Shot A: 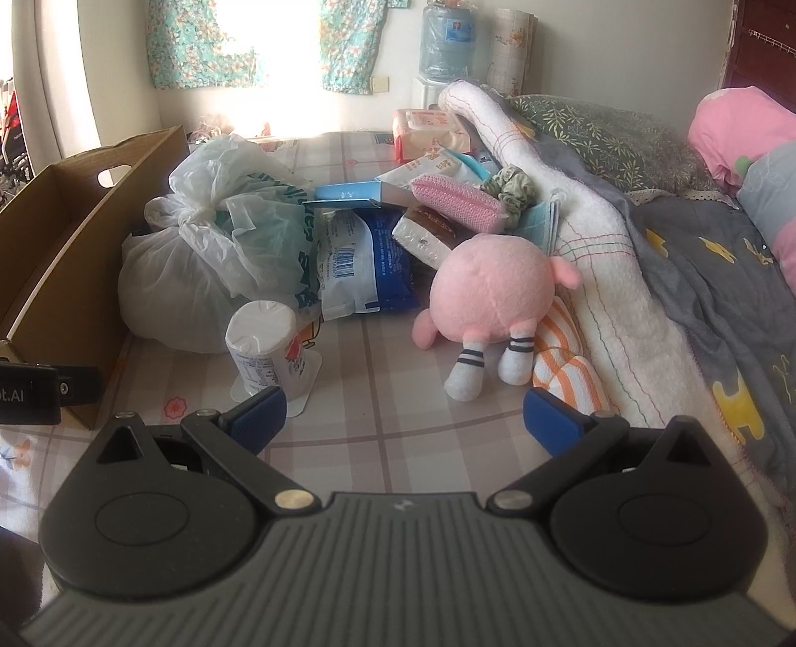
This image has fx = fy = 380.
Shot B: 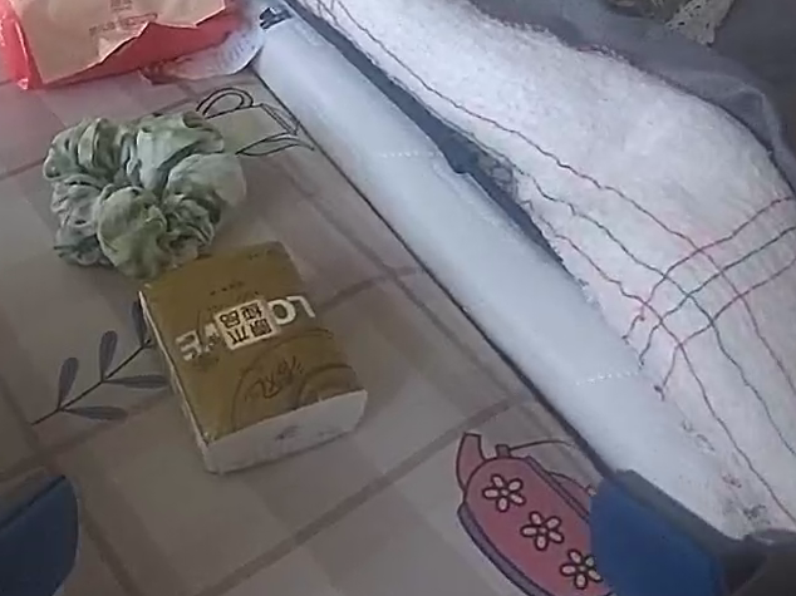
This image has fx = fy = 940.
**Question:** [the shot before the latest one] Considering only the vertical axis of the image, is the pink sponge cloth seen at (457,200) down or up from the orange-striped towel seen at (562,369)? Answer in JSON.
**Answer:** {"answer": "up"}

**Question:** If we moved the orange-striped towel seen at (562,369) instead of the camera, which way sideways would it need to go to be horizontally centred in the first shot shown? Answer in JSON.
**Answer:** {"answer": "left"}

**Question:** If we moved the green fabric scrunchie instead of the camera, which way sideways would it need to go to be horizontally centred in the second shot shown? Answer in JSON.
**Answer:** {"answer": "right"}

